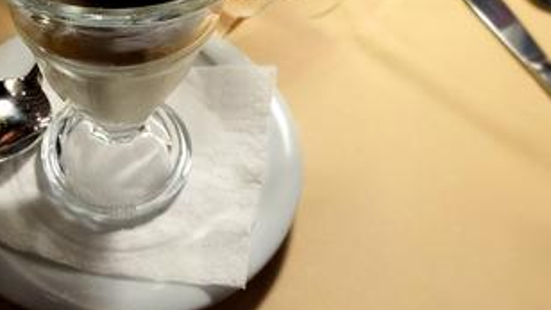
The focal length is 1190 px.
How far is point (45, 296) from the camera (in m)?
0.424
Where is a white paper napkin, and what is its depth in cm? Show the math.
Location: (186, 223)
Edge pixels: (15, 248), (265, 147)
Size in pixels = sqrt((265 - 15)^2 + (248 - 147)^2) = 270 px
Physical size ≈ 10.3 cm
Depth = focal length * physical size / size in pixels = 1190 * 10.3 / 270 = 45.4 cm
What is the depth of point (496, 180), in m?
0.475
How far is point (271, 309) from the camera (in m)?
0.431
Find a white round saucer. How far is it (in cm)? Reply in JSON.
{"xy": [70, 282], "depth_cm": 43.0}
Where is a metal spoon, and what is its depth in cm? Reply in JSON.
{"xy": [2, 119], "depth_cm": 47.8}
